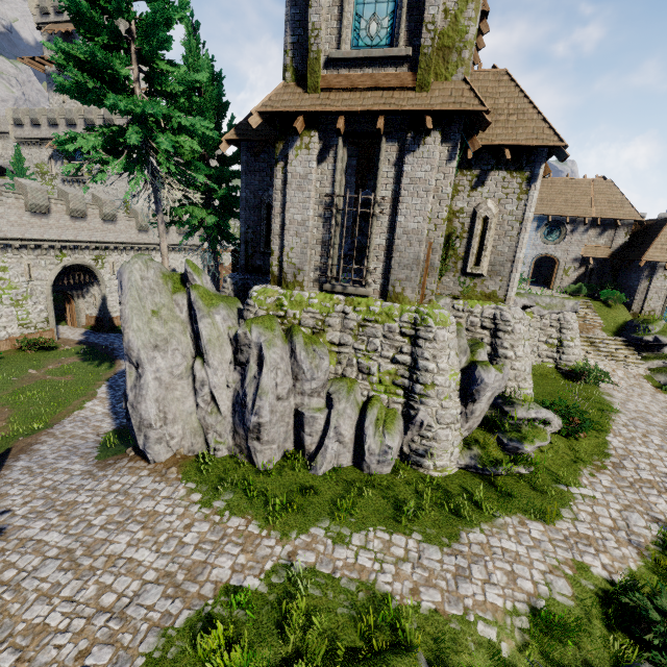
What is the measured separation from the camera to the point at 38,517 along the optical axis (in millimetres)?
9164

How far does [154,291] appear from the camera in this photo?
1191 cm

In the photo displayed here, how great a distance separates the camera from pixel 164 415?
10.7 m

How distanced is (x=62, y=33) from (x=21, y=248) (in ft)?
146

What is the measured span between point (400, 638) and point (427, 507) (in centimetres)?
363

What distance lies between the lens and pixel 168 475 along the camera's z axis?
33.3 ft

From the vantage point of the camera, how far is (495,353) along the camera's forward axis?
42.9 feet

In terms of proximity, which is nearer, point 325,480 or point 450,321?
point 325,480

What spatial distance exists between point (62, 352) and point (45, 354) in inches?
39.1

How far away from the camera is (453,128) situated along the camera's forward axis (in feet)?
32.5

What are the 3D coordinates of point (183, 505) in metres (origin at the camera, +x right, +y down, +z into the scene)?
(-4.03, 4.65, 8.99)

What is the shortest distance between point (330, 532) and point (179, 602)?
348 cm

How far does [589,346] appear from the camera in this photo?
70.4 feet

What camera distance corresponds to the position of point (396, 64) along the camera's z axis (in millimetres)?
9914

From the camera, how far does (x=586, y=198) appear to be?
2698 cm

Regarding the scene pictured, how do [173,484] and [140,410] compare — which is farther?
[140,410]

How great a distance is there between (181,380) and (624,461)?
1552 cm

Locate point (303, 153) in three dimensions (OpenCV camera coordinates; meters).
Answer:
(-0.98, -5.91, 10.96)

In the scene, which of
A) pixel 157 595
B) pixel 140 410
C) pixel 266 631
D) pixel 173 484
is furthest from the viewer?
pixel 140 410

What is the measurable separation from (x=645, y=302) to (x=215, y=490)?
102 feet

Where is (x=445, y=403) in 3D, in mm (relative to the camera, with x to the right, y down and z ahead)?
(3540, 2223, 10539)

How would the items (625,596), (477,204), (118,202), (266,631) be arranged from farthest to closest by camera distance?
(118,202)
(477,204)
(625,596)
(266,631)

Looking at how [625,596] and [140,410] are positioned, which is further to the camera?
[140,410]
